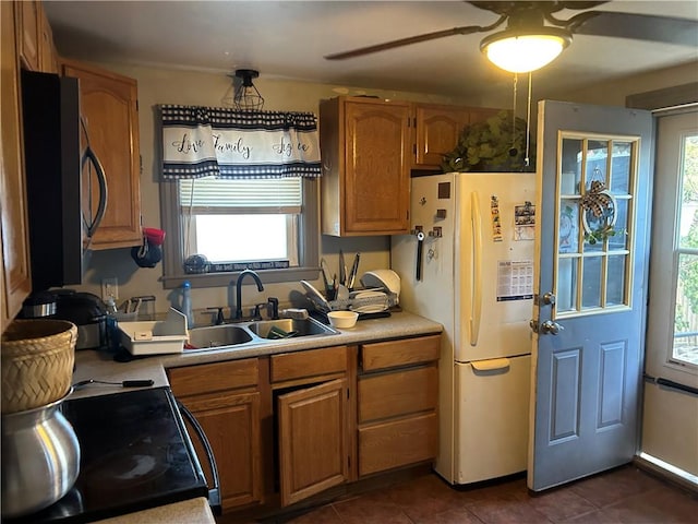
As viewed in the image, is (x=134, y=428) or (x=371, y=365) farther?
(x=371, y=365)

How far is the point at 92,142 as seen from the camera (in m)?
2.21

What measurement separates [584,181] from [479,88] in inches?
41.3

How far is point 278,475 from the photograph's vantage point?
2527 mm

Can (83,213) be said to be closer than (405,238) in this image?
Yes

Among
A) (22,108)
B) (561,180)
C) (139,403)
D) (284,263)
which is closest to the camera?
(22,108)

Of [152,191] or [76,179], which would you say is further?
[152,191]

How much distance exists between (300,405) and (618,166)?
2.04 m

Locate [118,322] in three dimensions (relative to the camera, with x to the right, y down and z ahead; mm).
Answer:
(-1065, 280, 2410)

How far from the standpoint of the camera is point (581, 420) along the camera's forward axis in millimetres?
2777

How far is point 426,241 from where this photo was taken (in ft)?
9.57

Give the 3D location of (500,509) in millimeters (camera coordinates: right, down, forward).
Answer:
(758, 1239, 2617)

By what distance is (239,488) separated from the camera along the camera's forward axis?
2.43 meters

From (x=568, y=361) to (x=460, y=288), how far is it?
69 cm

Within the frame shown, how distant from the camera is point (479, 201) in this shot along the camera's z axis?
8.59 feet

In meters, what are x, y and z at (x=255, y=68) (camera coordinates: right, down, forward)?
(-0.49, -1.02, 2.74)

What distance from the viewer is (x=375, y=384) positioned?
2.72m

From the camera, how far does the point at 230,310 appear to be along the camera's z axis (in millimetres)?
2965

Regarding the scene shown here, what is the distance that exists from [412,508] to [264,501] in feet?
2.46

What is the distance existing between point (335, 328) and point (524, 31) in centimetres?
171

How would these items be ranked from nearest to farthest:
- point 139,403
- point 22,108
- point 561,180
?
1. point 22,108
2. point 139,403
3. point 561,180

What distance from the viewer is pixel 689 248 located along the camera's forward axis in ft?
9.21

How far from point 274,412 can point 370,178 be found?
4.45 ft
